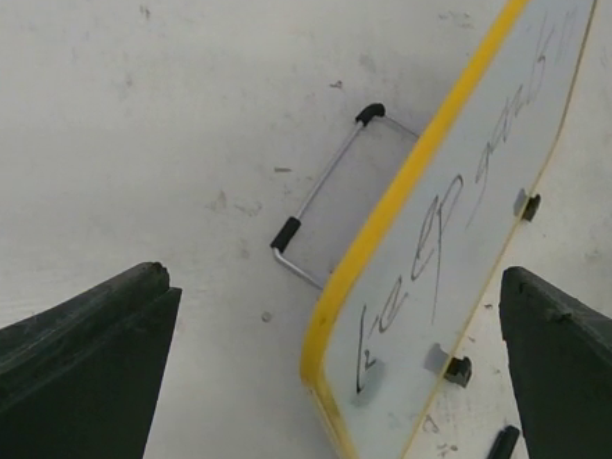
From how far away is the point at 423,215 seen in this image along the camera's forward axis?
0.675 ft

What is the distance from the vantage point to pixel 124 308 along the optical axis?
120mm

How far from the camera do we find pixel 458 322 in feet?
1.315

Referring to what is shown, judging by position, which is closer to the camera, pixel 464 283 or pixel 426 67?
pixel 464 283

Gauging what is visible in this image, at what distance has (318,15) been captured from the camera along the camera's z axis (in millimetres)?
498

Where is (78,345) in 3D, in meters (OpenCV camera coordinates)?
(-0.037, 0.019, 0.102)

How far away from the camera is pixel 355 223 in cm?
45.6

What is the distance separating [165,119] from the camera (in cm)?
43.1

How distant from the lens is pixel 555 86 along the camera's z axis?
1.262 ft

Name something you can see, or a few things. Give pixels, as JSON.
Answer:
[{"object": "wire stand", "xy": [287, 233]}]

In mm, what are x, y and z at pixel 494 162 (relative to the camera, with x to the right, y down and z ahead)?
(93, -33, 288)

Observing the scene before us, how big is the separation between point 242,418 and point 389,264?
0.241m

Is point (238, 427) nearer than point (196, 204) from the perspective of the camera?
Yes

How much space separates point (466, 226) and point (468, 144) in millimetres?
75

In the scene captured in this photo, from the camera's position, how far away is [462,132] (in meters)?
0.209

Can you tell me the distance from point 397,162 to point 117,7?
241 mm

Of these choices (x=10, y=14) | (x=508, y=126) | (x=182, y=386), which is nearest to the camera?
(x=508, y=126)

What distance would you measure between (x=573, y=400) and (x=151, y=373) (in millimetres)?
88
